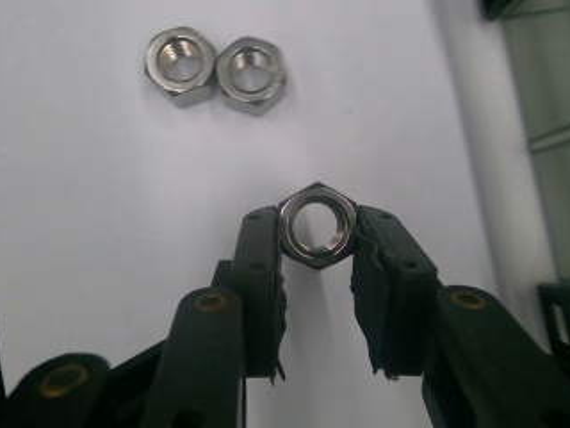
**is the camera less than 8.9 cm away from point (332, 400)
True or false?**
false

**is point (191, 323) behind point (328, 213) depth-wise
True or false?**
false

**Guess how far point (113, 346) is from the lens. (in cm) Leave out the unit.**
12.7

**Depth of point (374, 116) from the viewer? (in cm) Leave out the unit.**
13.4

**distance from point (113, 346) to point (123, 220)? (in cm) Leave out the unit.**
4.2

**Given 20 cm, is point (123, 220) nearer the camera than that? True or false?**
true

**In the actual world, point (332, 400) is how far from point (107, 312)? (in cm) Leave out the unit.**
8.0

